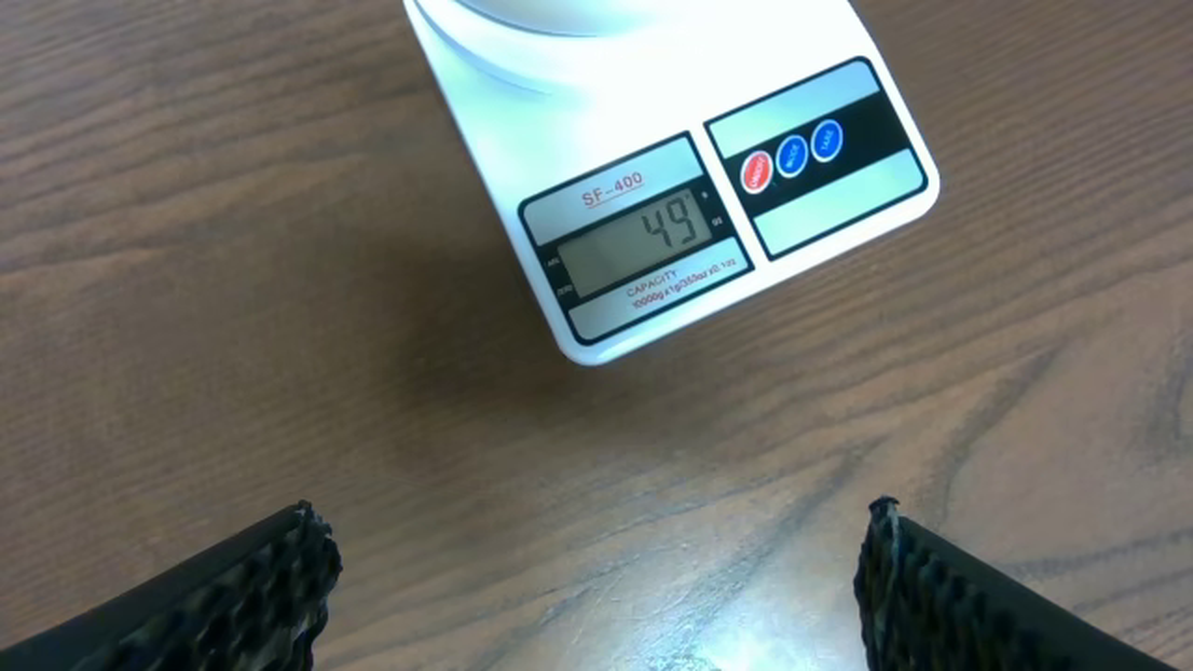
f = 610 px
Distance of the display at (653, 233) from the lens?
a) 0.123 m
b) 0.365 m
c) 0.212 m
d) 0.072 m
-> c) 0.212 m
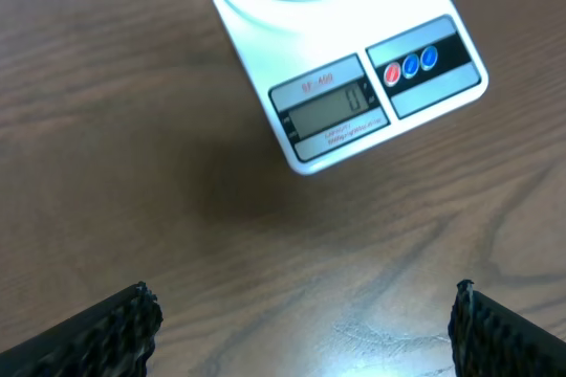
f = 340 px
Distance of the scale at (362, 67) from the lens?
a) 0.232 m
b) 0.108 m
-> a) 0.232 m
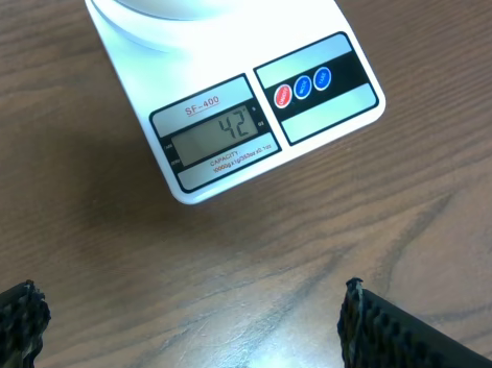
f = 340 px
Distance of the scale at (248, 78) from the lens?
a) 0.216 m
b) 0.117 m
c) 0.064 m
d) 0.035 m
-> a) 0.216 m
